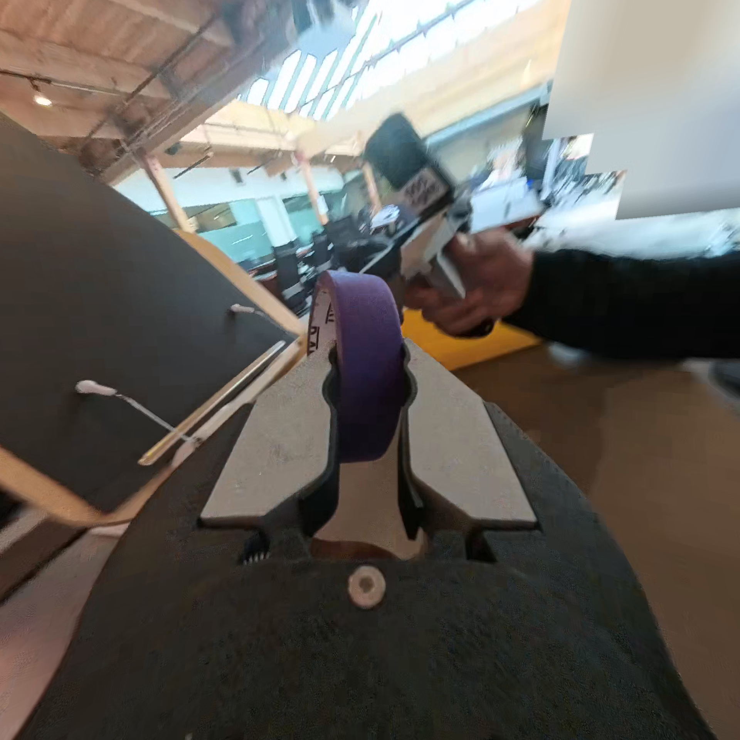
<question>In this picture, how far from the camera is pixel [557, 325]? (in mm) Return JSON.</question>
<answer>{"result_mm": 312}</answer>
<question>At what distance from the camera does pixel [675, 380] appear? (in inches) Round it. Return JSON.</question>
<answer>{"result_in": 11}</answer>
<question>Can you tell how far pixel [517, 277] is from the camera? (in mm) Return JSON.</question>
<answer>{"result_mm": 287}</answer>
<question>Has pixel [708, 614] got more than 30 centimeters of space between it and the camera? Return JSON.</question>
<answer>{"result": false}</answer>
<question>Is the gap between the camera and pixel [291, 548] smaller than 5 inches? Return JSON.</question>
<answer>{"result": true}</answer>
